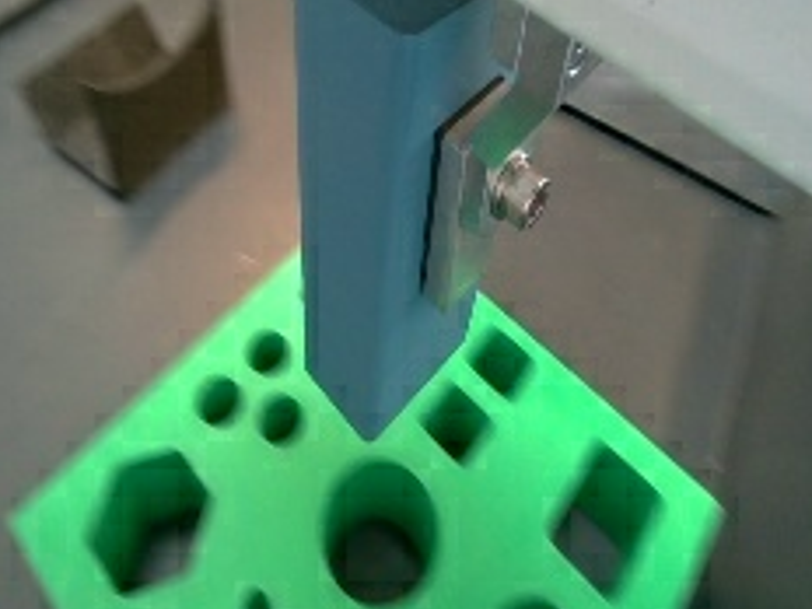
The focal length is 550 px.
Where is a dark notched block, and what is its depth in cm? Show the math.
Location: (117, 103)
Opposite edges: (60, 149), (219, 35)
Apparent span = √((219 - 60)² + (149 - 35)²) = 196 px
Real span ≈ 14.1 cm
Distance from the camera = focal length · real span / apparent span = 550 · 14.1 / 196 = 39.6 cm
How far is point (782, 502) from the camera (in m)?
0.26
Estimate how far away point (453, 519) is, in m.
0.25
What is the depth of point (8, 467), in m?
0.30
